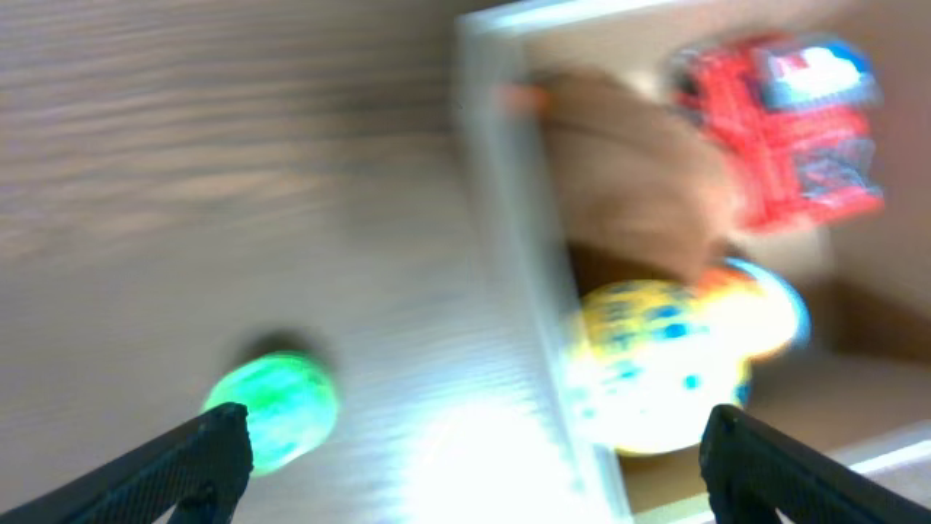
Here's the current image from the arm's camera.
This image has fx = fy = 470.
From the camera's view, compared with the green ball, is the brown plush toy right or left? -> right
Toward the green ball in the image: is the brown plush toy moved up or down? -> down
